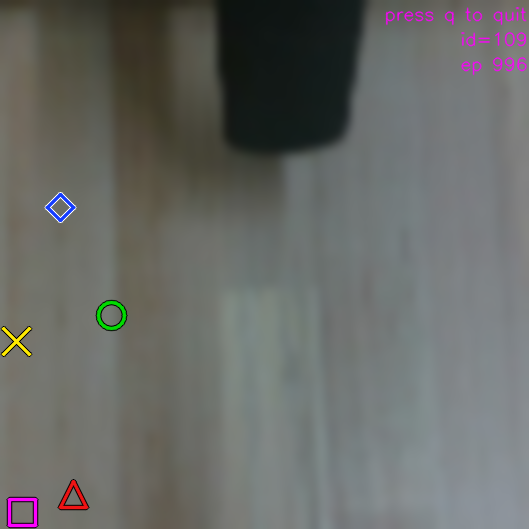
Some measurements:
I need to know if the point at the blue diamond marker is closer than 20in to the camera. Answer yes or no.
Yes
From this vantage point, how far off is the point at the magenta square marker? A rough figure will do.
9in
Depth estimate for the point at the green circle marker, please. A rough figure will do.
10in
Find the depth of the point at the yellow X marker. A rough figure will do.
10in
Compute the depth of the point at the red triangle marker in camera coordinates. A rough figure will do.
9in
